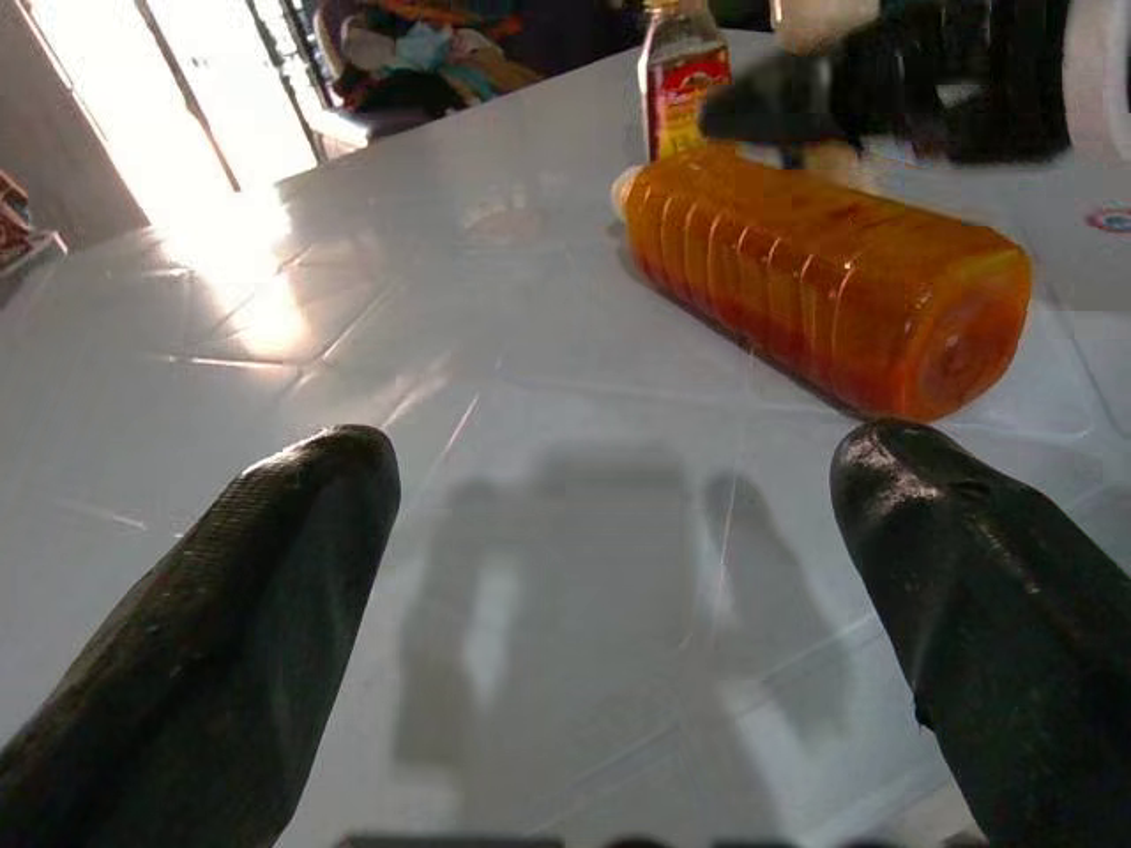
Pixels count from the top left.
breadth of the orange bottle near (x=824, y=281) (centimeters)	7
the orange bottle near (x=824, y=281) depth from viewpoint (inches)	9
